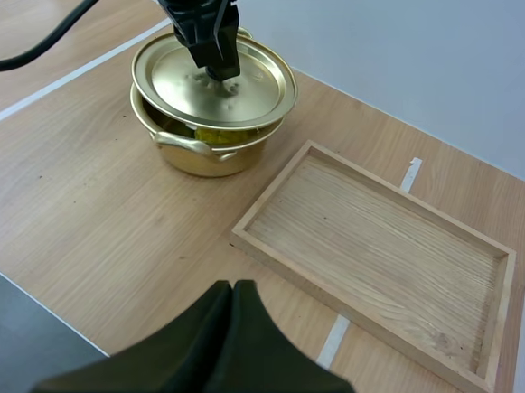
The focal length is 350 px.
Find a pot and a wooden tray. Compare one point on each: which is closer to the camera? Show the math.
Pot: pixel (210, 156), depth ≈ 33.4 cm
Wooden tray: pixel (380, 242), depth ≈ 37.6 cm
Comparison: 33.4 < 37.6
Closer: pot
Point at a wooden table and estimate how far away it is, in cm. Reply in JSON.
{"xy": [92, 207], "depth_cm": 35.9}
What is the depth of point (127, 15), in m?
0.570
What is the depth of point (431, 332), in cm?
32.7
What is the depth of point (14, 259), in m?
0.316
